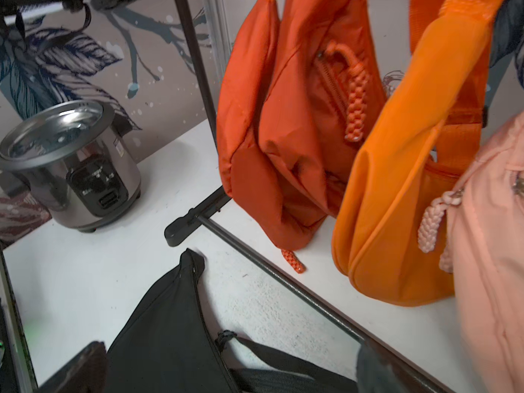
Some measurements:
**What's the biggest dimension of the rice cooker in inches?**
9.4

